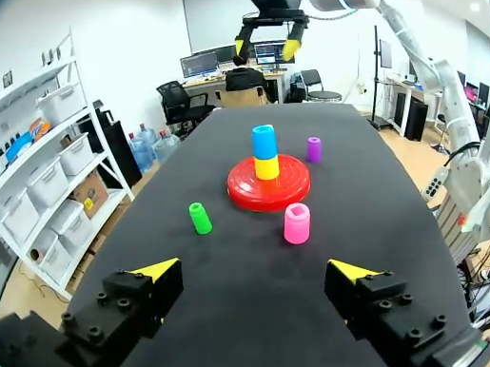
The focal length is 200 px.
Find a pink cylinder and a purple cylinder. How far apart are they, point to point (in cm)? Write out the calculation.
Pink cylinder: pixel (297, 216), depth ≈ 27.3 cm
Purple cylinder: pixel (314, 143), depth ≈ 43.9 cm
Offset across the image ≈ 16.5 cm
Depth offset = 43.9 − 27.3 = 16.6 cm
Distance = √(offset across the image² + depth offset²) = √(16.5² + 16.6²) = 23.4 cm
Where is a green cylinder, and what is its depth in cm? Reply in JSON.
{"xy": [198, 213], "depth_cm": 31.7}
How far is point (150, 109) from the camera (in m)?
2.35
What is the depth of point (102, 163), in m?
1.40
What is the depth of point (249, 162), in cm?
46.1
